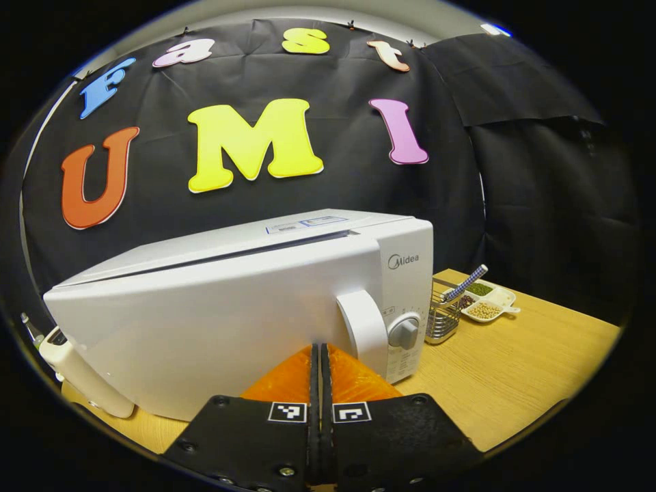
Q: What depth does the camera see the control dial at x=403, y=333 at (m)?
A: roughly 0.18 meters
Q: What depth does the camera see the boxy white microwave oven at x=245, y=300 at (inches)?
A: roughly 5 inches
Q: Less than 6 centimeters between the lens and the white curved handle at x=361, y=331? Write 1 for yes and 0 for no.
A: 0
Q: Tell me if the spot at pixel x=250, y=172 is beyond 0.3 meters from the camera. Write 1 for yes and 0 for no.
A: 1
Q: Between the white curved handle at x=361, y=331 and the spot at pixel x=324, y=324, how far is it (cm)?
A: roughly 3 centimeters
